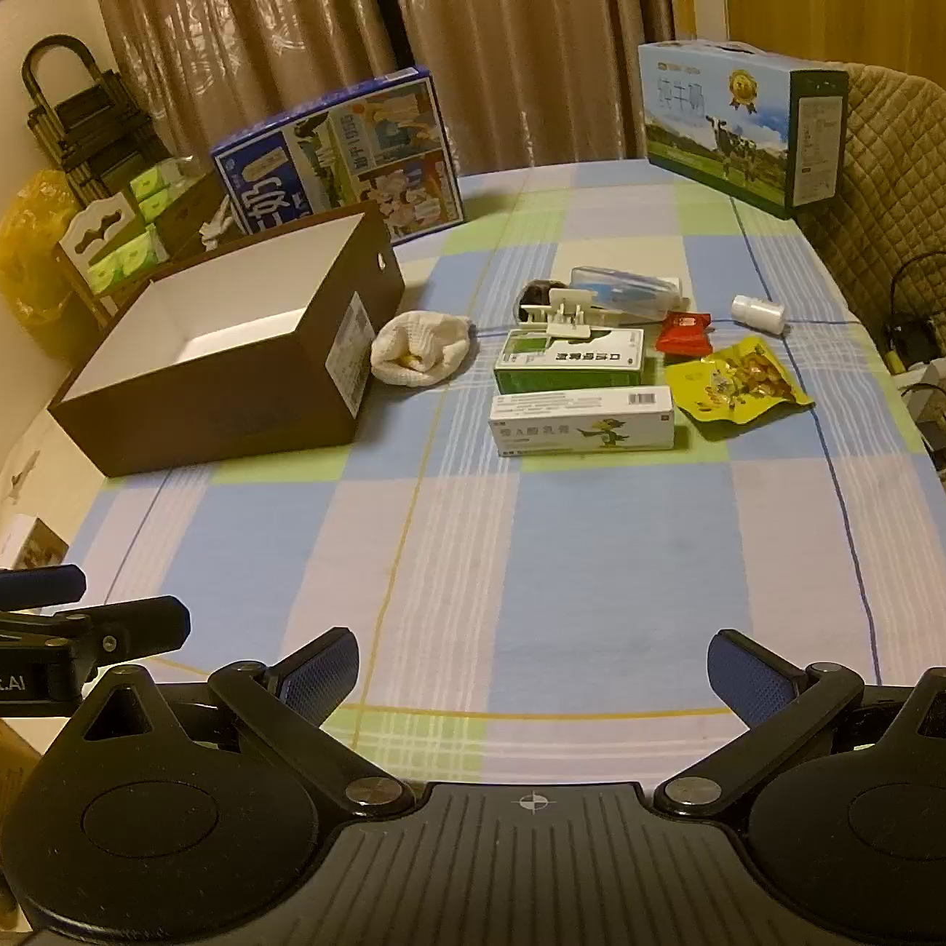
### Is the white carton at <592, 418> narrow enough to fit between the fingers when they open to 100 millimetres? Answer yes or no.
Yes

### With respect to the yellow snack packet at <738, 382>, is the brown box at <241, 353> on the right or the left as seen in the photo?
Left

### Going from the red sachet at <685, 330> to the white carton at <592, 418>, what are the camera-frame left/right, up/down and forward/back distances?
Left: 87 millimetres / down: 88 millimetres / back: 66 millimetres

